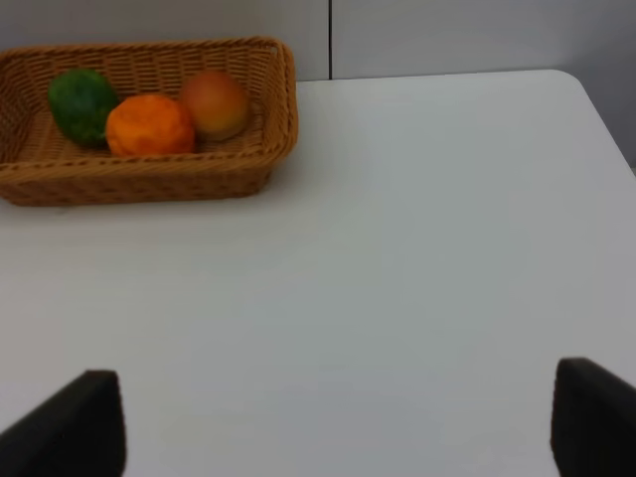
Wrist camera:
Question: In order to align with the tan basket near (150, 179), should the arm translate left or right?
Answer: Confirmed: left.

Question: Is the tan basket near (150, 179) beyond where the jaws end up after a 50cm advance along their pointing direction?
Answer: no

